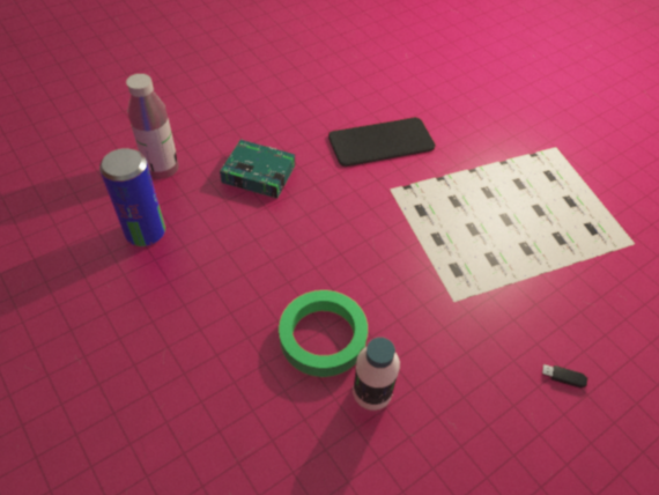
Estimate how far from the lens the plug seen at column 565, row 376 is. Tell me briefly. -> Roughly 28.4 in.
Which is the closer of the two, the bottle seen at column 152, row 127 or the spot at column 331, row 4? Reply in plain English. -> The bottle seen at column 152, row 127, by the look of it.
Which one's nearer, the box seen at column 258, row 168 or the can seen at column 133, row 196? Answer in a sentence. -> The can is closer to the camera.
